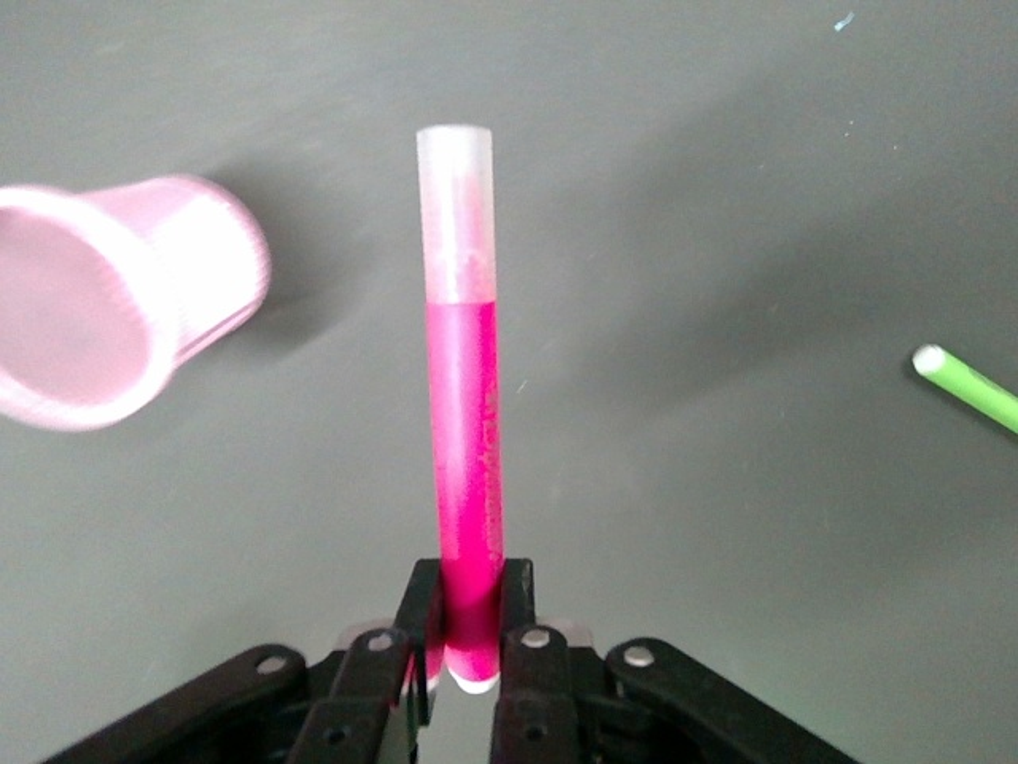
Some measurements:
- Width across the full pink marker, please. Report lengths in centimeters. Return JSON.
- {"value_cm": 1.6}
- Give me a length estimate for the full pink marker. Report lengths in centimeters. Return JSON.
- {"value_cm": 13.1}
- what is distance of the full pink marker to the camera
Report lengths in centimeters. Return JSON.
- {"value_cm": 13.7}
